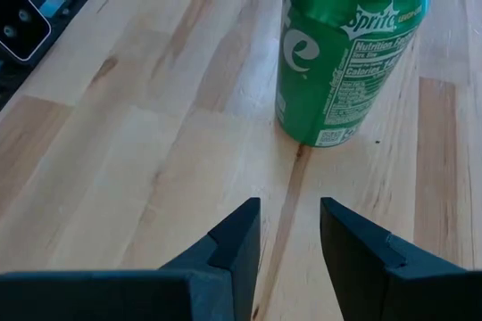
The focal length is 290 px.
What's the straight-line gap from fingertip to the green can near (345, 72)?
My estimate: 7.1cm.
